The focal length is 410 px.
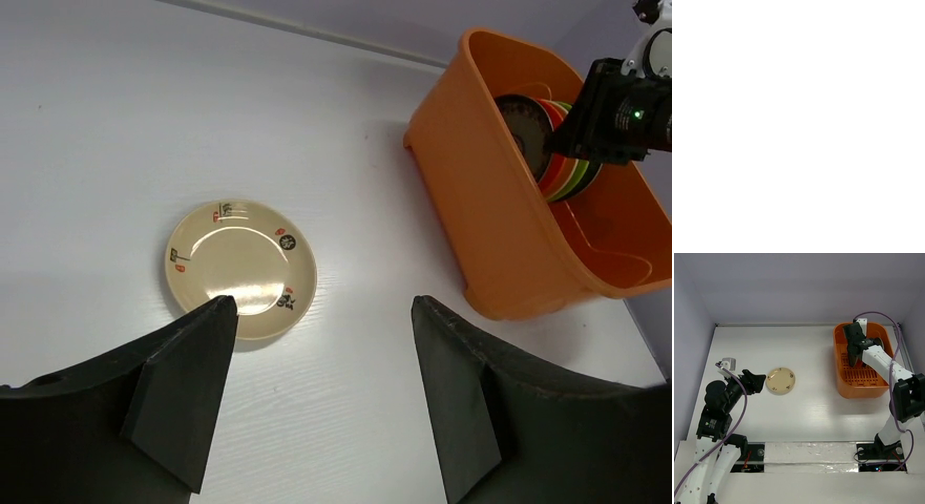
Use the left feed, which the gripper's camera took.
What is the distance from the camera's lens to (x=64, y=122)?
396mm

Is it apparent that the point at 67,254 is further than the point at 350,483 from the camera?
No

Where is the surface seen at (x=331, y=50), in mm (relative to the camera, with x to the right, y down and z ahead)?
(-12, -329, 646)

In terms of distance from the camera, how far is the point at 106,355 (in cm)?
9.1

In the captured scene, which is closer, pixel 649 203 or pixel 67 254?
pixel 67 254

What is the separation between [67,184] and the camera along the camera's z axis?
371mm

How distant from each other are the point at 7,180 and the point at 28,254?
0.07m

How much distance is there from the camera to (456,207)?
1.767 feet

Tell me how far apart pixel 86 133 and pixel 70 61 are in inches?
3.74

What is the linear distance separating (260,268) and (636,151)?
1.331 ft

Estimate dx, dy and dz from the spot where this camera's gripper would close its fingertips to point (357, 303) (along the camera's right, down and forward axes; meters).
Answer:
(0.027, 0.034, 0.311)

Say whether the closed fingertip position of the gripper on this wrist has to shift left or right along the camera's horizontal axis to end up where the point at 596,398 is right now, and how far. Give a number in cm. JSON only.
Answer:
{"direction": "right", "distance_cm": 3.4}

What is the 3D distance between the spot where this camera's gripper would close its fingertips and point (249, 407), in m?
0.25

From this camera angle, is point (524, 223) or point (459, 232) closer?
point (524, 223)

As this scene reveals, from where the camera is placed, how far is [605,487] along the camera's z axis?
4.8cm

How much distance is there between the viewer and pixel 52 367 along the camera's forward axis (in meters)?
0.31

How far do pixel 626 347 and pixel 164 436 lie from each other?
2.540 ft

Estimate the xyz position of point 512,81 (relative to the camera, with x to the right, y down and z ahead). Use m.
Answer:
(0.276, -0.282, 0.649)

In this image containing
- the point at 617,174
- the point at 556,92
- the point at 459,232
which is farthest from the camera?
the point at 556,92

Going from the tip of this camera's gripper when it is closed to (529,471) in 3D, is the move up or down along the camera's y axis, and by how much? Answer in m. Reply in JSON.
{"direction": "down", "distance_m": 0.018}

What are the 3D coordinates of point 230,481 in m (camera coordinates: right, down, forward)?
(-0.086, 0.179, 0.327)

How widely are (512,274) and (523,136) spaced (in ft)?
0.64

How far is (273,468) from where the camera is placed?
34.6 cm

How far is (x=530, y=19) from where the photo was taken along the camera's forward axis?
0.77 metres

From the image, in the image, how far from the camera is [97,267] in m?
0.35

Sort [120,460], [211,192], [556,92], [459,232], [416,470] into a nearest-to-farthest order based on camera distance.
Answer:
[120,460], [416,470], [211,192], [459,232], [556,92]

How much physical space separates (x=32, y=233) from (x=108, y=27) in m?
0.28
